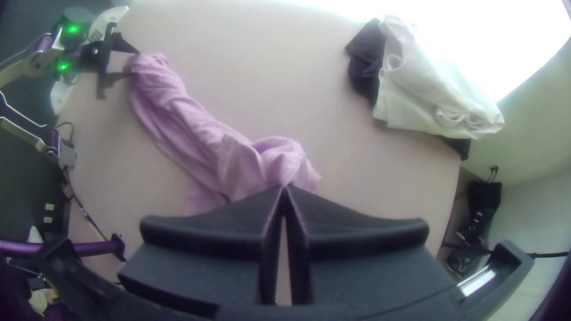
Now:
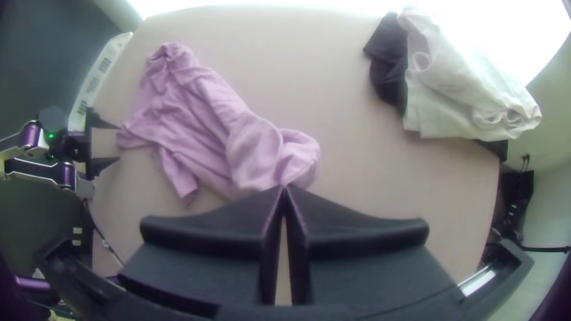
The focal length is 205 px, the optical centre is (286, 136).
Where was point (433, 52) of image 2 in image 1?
[405, 55]
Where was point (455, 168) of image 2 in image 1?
[417, 157]
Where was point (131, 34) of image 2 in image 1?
[126, 9]
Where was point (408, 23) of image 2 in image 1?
[387, 30]
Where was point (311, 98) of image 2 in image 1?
[295, 84]
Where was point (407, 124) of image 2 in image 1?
[376, 114]
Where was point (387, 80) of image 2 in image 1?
[363, 75]
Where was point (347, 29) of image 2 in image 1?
[333, 29]
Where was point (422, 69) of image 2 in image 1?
[393, 69]
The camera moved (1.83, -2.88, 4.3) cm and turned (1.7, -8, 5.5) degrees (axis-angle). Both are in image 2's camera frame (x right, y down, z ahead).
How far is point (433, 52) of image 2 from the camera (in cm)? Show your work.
Same point in image 1: (405, 55)
Lens distortion: too large to triangulate
Depth by eye: about 21.0 cm
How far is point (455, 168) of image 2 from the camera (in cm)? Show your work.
Same point in image 1: (417, 157)
Lens distortion: too large to triangulate
Depth by eye: about 24.3 cm
